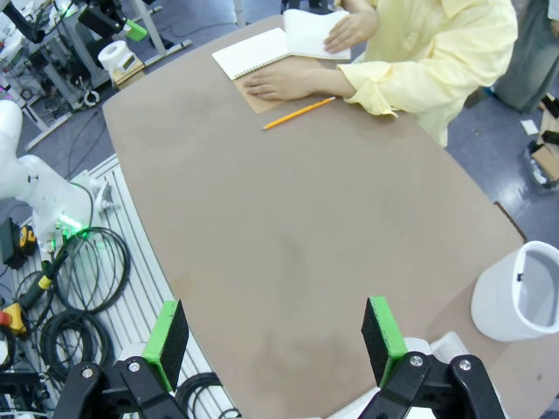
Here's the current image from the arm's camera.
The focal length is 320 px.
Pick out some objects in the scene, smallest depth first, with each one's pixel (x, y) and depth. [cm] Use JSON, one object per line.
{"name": "white cylindrical container", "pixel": [516, 298], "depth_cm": 33.6}
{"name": "cardboard box", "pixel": [548, 162], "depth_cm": 138.4}
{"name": "white tape roll", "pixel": [112, 57], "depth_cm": 152.0}
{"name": "cardboard box", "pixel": [135, 72], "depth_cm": 164.9}

